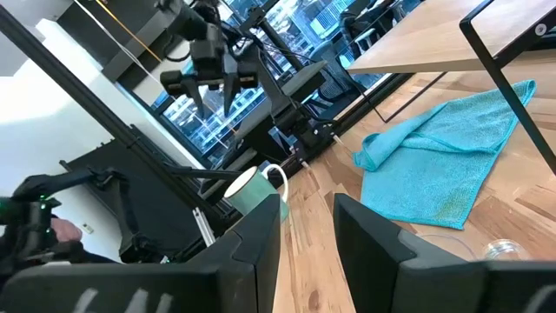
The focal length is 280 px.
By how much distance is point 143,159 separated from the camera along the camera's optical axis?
732 mm

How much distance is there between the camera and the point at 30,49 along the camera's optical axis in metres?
0.63

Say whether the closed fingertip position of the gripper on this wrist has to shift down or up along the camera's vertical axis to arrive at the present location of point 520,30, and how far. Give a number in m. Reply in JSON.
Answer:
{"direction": "up", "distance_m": 0.112}

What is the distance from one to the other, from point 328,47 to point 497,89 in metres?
2.82

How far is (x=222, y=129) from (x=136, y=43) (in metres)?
1.23

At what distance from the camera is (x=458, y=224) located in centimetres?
30.0

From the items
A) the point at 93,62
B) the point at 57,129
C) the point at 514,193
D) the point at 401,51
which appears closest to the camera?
the point at 514,193

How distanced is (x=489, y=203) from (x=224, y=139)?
3.21m

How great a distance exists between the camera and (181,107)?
319.9 centimetres

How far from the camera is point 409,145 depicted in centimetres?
46.1

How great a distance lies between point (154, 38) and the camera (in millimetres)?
2804

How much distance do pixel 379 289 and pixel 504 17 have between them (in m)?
0.28

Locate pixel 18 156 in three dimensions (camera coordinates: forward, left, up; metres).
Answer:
(2.153, 2.056, 0.000)

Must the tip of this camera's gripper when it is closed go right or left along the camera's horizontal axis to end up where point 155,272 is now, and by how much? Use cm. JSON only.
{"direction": "left", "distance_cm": 2.6}

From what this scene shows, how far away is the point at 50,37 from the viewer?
2.68 metres

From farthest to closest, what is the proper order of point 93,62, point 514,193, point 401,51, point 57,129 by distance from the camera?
point 93,62
point 57,129
point 401,51
point 514,193

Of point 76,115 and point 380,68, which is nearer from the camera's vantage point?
point 380,68

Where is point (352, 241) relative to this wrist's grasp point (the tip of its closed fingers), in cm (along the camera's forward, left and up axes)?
(-2.5, -1.0, -0.7)

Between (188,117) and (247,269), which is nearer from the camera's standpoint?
(247,269)

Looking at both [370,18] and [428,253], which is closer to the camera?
[428,253]

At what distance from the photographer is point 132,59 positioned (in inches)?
110.42

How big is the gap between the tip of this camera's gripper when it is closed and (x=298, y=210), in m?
0.50

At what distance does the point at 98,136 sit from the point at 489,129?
3.11m

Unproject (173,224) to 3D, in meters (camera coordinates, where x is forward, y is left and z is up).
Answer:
(2.514, 0.990, -0.610)

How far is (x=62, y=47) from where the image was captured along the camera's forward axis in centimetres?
270.5

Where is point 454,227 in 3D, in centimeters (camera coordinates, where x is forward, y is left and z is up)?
(29.9, -18.5, -7.6)

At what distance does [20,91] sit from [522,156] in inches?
133.47
